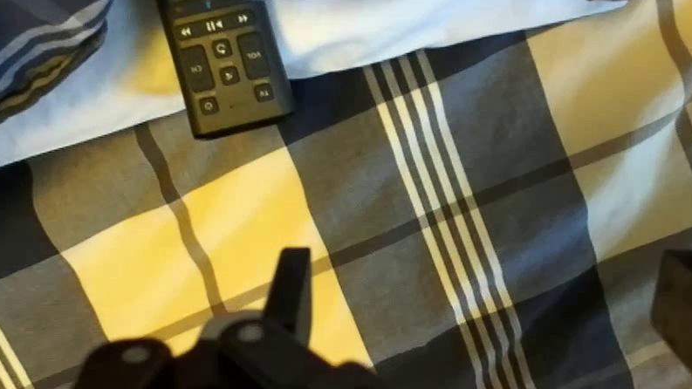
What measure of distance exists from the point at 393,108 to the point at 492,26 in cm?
7.2

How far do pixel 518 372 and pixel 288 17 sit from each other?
0.27 m

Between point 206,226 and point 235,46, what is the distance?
0.14m

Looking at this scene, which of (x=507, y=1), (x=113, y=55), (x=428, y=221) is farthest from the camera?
(x=428, y=221)

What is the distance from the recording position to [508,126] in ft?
1.26

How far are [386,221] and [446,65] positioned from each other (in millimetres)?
100

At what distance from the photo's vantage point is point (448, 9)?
1.115ft

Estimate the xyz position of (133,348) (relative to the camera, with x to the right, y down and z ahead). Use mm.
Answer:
(-35, 26, 108)

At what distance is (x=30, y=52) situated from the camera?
0.26 meters

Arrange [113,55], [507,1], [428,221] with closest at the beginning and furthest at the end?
[113,55], [507,1], [428,221]

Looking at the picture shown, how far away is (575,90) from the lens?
1.239 ft

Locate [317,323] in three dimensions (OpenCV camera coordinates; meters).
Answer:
(-0.018, 0.082, 0.405)

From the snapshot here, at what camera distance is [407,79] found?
375mm

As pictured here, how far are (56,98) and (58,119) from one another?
1.4 centimetres

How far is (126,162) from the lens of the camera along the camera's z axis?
1.266 feet

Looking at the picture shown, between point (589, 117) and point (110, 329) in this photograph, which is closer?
point (589, 117)

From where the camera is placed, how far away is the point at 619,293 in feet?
1.32

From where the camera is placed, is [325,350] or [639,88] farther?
[325,350]

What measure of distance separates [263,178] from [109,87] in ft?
0.34

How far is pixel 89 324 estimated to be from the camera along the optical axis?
41.4 centimetres

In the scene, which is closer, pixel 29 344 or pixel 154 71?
pixel 154 71

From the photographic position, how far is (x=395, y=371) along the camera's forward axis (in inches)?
16.20

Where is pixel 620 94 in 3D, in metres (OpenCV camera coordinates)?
(0.162, -0.059, 0.375)
